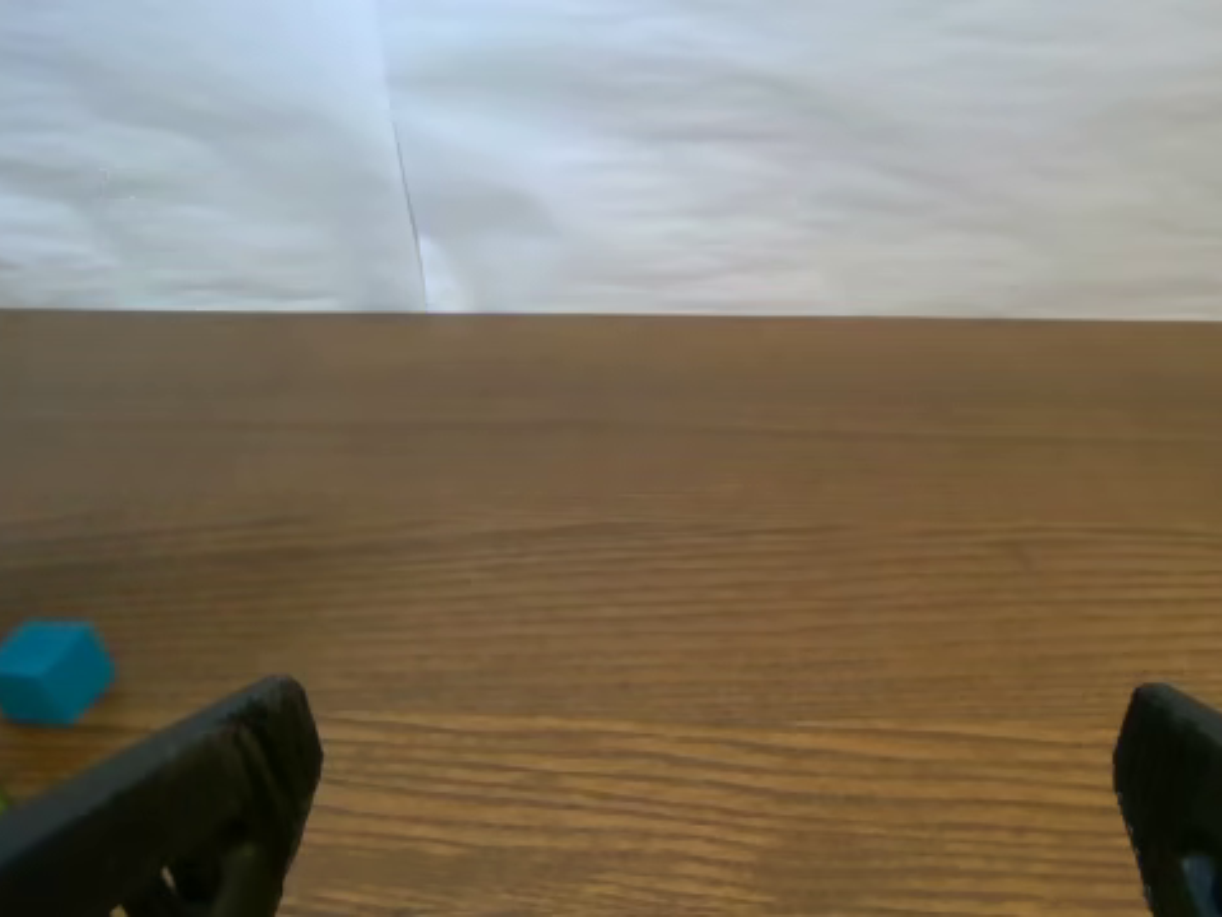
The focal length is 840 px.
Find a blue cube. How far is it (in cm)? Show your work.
Location: (44, 673)
Edge pixels: (12, 635), (86, 709)
Apparent size = √((86 - 12)² + (709 - 635)²) = 105 px
Real size ≈ 3.8 cm
Distance = focal length × real size / apparent size = 840 × 3.8 / 105 = 30.4 cm
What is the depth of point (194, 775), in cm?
7.6
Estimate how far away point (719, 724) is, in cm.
31.4
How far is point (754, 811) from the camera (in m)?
0.283
